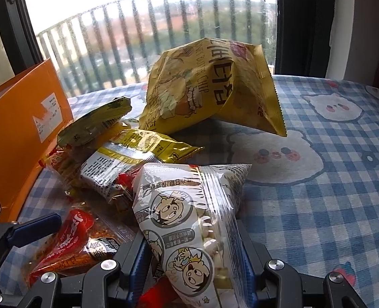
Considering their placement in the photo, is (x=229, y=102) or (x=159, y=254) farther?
(x=229, y=102)

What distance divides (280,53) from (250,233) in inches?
19.43

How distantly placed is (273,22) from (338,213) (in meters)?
0.484

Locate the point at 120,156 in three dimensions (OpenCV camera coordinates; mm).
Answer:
(-59, 2, 171)

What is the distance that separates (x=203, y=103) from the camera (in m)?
0.189

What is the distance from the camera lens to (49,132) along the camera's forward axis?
9.38 inches

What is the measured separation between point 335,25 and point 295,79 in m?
0.222

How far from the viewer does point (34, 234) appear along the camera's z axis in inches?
4.81

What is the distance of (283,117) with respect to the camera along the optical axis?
0.238m

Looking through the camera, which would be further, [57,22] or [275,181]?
[57,22]

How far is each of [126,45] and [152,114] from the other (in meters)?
1.874

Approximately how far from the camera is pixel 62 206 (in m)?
0.175

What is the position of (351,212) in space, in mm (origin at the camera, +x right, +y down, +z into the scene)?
(140, 47, 133)

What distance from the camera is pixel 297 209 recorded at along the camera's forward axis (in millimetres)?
146

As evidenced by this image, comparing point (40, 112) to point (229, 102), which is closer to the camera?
point (229, 102)

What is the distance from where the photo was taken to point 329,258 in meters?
0.111

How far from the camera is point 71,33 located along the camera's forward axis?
155.9cm

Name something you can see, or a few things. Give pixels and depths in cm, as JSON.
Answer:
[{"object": "blue checked tabletop", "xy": [344, 177], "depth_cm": 16.0}, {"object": "white cartoon-face bag", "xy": [192, 228], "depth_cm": 8.4}]
